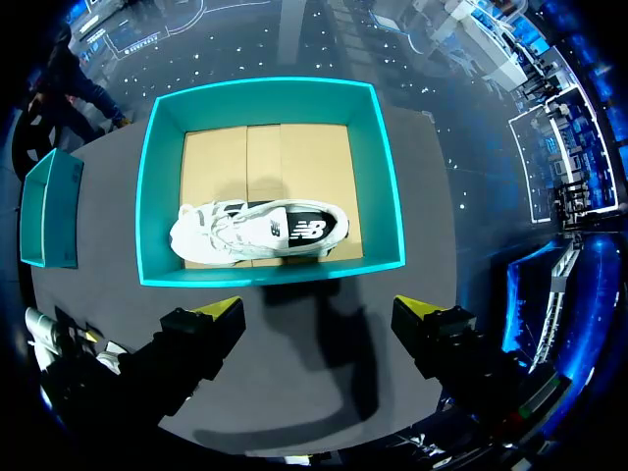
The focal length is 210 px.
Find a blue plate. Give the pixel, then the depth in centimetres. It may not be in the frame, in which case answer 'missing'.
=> missing
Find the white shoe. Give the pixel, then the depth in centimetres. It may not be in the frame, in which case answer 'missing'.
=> (260, 233), 27.1 cm
